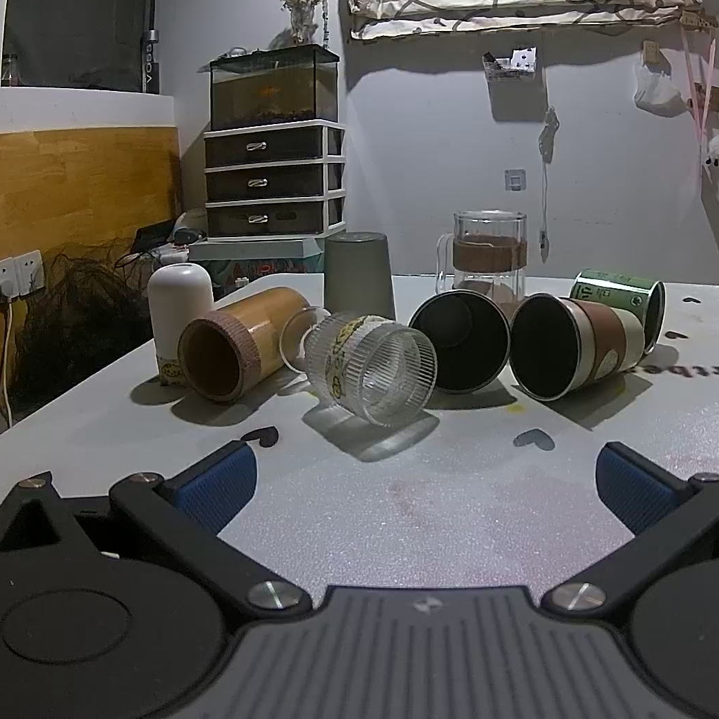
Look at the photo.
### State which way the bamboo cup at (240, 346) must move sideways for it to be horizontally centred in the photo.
right

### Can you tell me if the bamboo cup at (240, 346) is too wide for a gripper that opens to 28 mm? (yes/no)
yes

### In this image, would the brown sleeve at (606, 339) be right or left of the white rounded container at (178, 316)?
right

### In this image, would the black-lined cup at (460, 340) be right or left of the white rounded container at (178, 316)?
right

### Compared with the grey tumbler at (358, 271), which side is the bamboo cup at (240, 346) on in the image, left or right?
left

